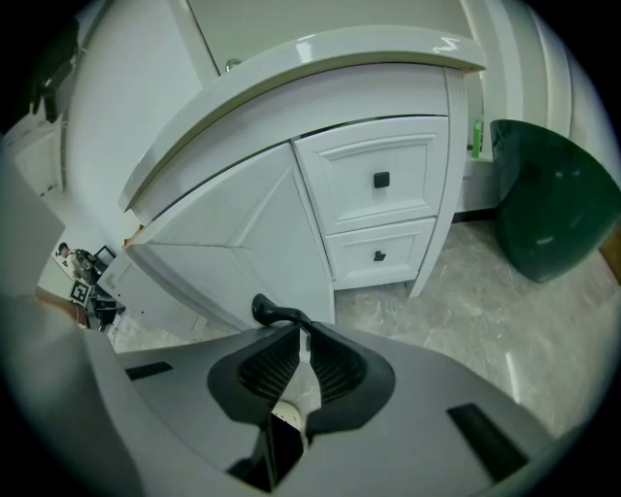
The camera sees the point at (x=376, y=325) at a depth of 541 mm.
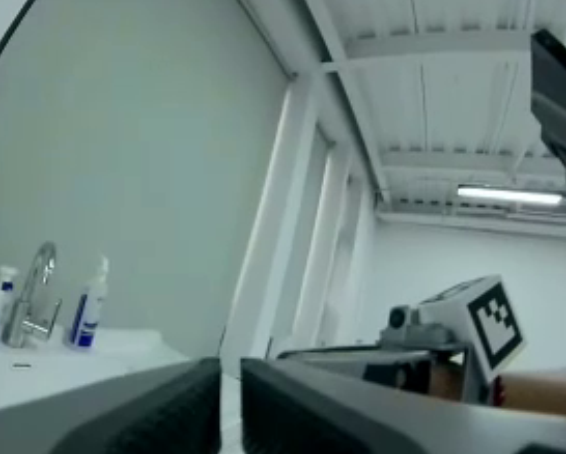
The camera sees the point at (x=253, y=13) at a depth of 1519 mm.
